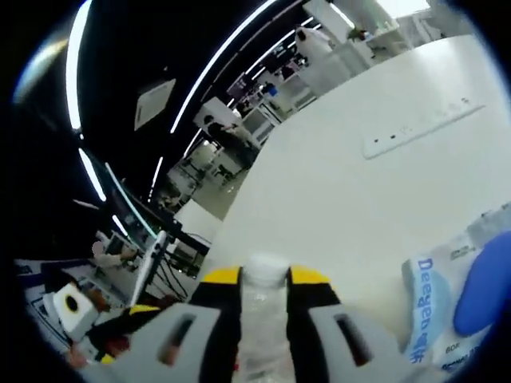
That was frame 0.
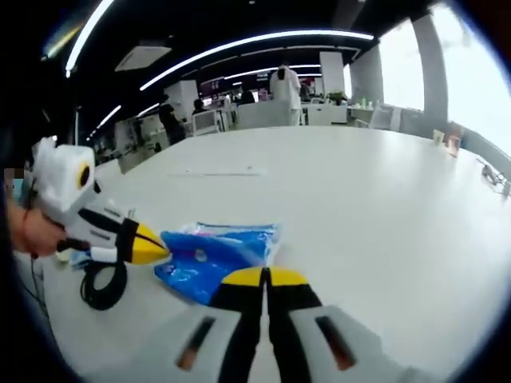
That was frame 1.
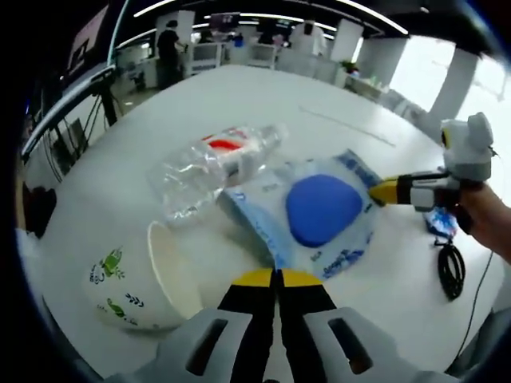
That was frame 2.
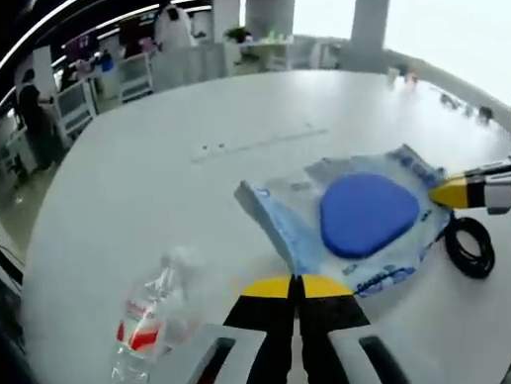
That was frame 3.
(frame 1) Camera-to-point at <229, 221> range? 0.8 ft.
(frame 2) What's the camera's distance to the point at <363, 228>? 0.6 ft.
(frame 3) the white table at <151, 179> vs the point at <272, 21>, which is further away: The point at <272, 21>.
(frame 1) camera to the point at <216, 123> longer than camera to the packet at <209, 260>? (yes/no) Yes.
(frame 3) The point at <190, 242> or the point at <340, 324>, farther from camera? The point at <190, 242>.
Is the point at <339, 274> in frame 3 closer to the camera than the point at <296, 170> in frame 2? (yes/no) Yes.
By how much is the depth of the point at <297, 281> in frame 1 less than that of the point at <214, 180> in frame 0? 15.4 ft.
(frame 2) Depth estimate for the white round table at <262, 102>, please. 1.2 ft.
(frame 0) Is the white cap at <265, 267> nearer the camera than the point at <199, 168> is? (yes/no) Yes.
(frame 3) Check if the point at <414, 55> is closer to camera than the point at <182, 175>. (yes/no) No.
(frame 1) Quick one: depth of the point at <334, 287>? 0.4 ft.
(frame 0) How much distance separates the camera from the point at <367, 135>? 0.9 ft.
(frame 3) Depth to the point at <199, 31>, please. 13.2 ft.
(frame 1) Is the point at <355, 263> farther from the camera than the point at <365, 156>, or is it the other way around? The point at <365, 156>.
